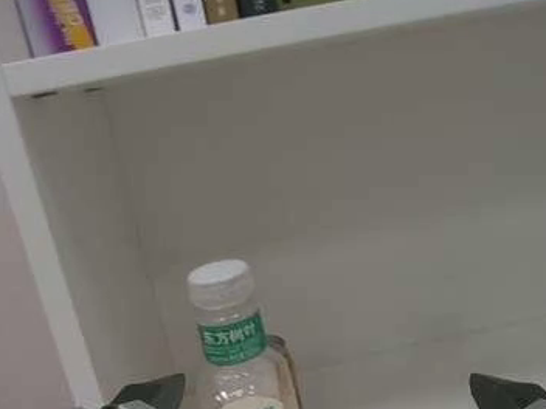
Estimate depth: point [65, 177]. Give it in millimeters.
417 millimeters
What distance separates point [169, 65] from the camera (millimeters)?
354 millimeters
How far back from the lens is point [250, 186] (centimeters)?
60.9 centimeters
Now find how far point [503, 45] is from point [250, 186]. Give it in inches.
11.2 inches
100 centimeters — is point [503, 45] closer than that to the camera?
Yep
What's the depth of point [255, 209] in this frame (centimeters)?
61.4 centimeters
